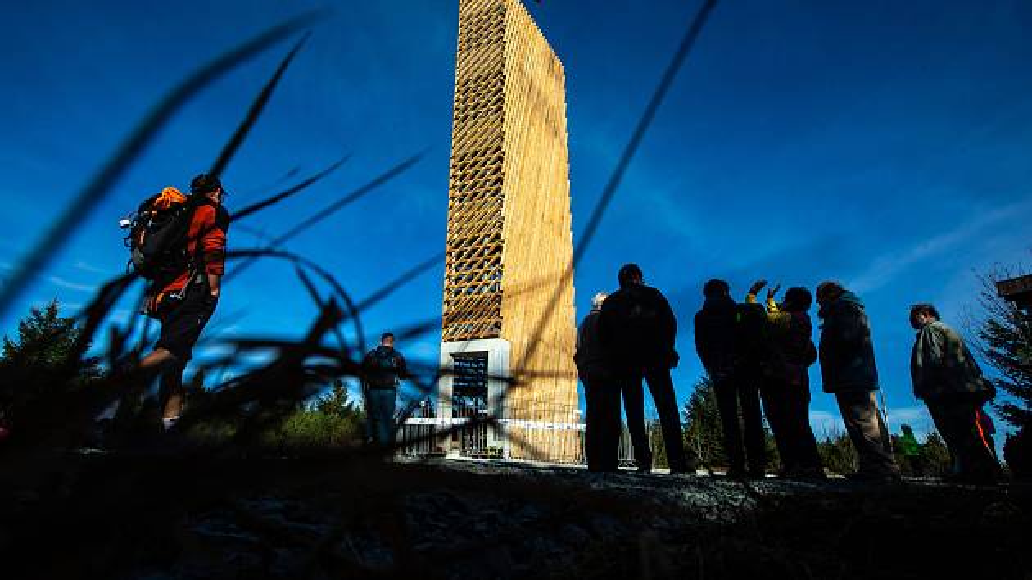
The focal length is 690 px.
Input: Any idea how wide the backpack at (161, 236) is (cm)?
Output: 37.1 cm or so.
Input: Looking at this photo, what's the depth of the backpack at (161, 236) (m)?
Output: Depth: 4.154 m.
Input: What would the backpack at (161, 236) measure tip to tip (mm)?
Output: Best guess, 623 mm.
